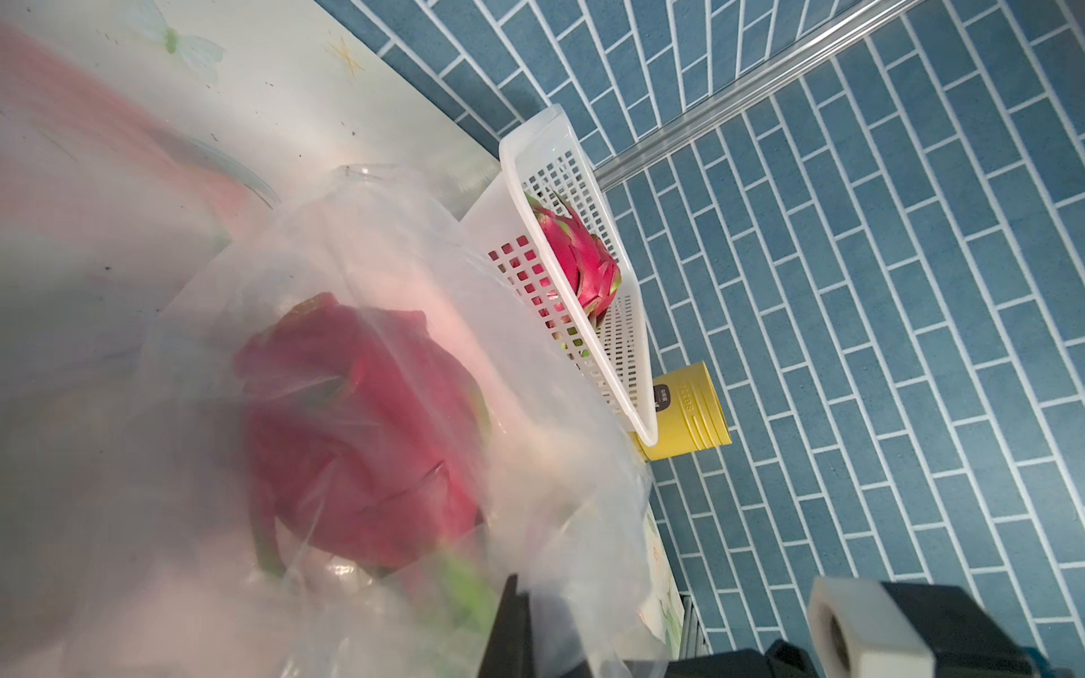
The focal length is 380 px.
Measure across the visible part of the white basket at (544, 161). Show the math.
Physical size ~ 24.9 cm
Opposite edges: (500, 141), (649, 445)
Apparent size = sqrt((649 - 500)**2 + (445 - 141)**2) = 339 px
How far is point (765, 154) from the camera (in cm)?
60.1
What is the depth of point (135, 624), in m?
0.117
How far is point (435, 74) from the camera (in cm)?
41.7
